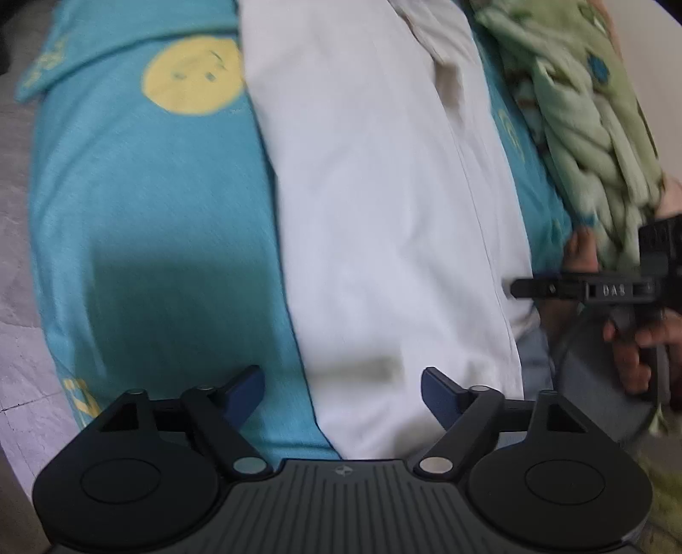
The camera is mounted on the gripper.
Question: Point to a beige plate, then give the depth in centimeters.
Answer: I can't find the beige plate in this picture.

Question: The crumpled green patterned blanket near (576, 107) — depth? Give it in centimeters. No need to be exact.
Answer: 28 centimetres.

